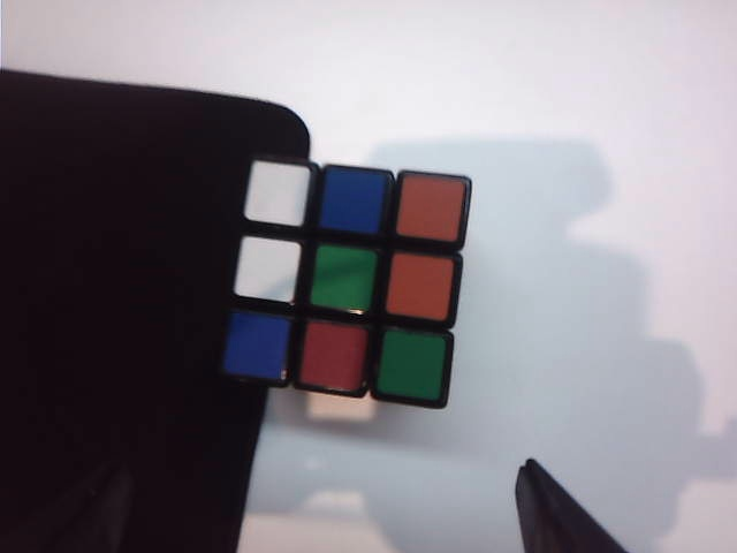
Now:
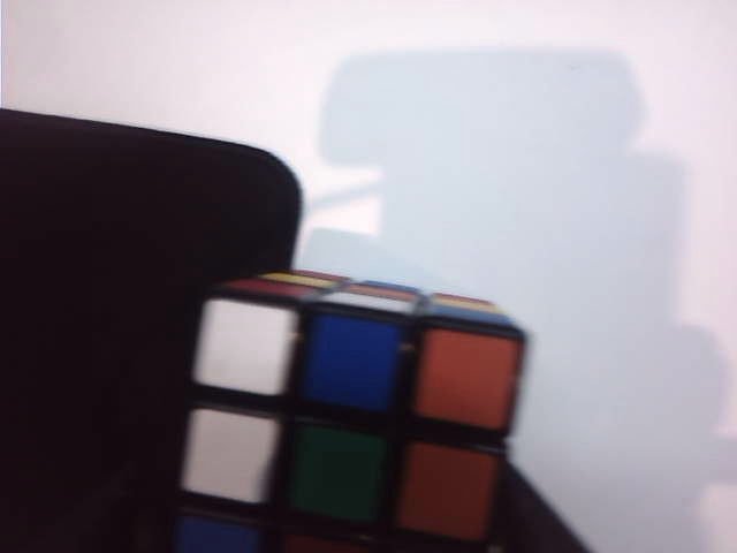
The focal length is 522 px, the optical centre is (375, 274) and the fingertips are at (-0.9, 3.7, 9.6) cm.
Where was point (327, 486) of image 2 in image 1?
[335, 288]
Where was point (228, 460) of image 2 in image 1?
[266, 272]
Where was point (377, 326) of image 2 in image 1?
[368, 176]
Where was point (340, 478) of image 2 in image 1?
[344, 281]
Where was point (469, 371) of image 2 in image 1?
[433, 203]
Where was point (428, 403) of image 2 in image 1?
[405, 226]
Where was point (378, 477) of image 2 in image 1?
[372, 279]
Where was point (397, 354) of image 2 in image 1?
[383, 193]
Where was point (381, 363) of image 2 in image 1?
[372, 200]
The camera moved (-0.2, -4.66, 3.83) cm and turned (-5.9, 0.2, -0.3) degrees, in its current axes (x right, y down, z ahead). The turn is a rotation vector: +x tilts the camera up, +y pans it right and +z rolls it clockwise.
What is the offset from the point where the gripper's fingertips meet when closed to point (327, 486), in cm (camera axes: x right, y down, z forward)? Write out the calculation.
Same point in image 1: (335, 288)
Lens distortion: small
Without the rotation = (335, 288) rotated by (5.9, -0.2, 0.3) degrees = (333, 234)
Disparity in y = 234 - 486 = -252 px
Pixels from centre = 234 - 274 = -40 px
Depth = (focal length · move down - pixels from centre · move ahead) / disparity = (522 · (-4.66) - (-40) · 3.83) / (-252) = (-2432.52 - (-153.2)) / (-252) = -2279.32 / (-252) = 9.0 cm
Right of the camera = (x - centre x) · depth / focal length = (327 - 375) · 9.0 / 522 = -0.8 cm
Down from the camera = (y - centre y) · depth / focal length = (486 - 274) · 9.0 / 522 = 3.7 cm
From the fingertips = (right, down, depth) - fingertips = (-0.8, 3.7, 9.0) - (-0.9, 3.7, 9.6) = (0.1, 0.0, -0.6) cm
Between the fingers? yes
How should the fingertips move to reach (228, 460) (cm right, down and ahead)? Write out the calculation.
Same point in image 1: (266, 272)
Lens distortion: small
Without the rotation = (266, 272) rotated by (5.9, -0.2, 0.3) degrees = (264, 217)
Disparity in y = 217 - 460 = -243 px
Pixels from centre = 217 - 274 = -57 px
Depth = (focal length · move down - pixels from centre · move ahead) / disparity = (522 · (-4.66) - (-57) · 3.83) / (-243) = (-2432.52 - (-218.31)) / (-243) = -2214.21 / (-243) = 9.1 cm
Right of the camera = (x - centre x) · depth / focal length = (228 - 375) · 9.1 / 522 = -2.6 cm
Down from the camera = (y - centre y) · depth / focal length = (460 - 274) · 9.1 / 522 = 3.2 cm
From the fingertips = (right, down, depth) - fingertips = (-2.6, 3.2, 9.1) - (-0.9, 3.7, 9.6) = (-1.7, -0.5, -0.5) cm
Between the fingers? yes
